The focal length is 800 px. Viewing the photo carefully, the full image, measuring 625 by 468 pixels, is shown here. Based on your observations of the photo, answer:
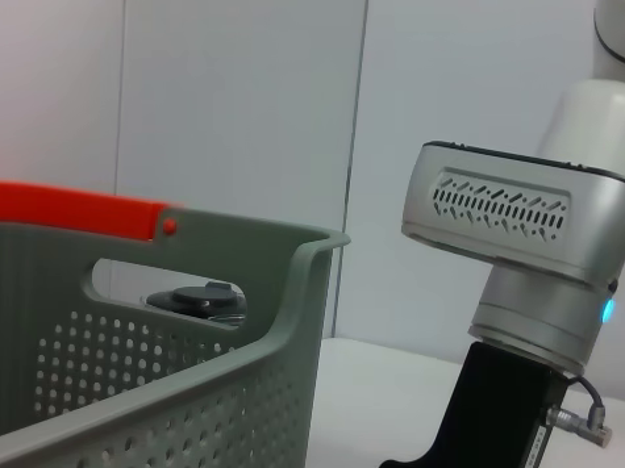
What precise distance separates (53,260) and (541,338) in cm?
28.9

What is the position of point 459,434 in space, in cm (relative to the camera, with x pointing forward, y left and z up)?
(36.1, -6.6, -9.0)

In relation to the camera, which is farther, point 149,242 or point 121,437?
point 149,242

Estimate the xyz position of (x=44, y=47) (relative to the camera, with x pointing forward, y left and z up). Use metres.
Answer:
(0.517, 0.172, 0.120)

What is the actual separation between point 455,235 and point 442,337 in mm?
563

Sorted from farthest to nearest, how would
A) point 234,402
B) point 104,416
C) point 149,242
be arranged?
1. point 149,242
2. point 234,402
3. point 104,416

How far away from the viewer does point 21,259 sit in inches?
19.01

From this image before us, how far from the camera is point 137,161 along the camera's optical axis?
1.993 feet

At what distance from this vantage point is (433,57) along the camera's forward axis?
880 mm

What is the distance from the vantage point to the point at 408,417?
0.697 meters

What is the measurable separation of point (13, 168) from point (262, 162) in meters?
0.292

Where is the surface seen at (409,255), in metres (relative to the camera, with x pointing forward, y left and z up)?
(0.908, -0.110, -0.025)

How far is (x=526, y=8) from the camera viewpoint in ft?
2.761

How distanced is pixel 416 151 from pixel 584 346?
564mm

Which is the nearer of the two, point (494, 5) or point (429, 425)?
point (429, 425)

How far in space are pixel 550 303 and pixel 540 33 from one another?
561mm

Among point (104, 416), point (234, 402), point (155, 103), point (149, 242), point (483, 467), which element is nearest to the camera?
point (104, 416)

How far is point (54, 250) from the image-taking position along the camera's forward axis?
1.579ft

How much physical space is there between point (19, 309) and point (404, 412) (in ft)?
1.189

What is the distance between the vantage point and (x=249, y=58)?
2.360ft

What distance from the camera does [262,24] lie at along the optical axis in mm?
731

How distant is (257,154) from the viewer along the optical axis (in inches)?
29.59
